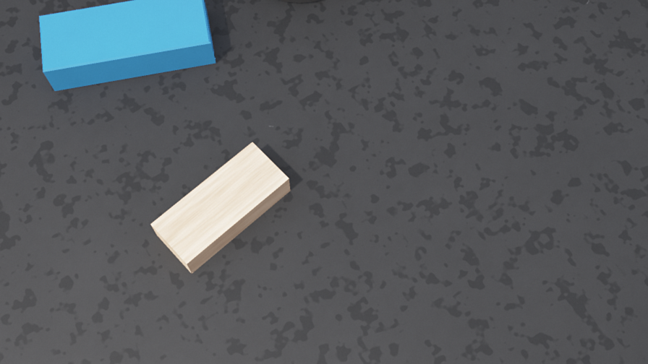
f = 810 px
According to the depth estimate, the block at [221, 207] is 499 millimetres from the camera.
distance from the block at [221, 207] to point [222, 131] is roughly 66 millimetres
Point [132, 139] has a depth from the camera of 540 millimetres.
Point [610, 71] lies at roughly 558 millimetres from the camera.
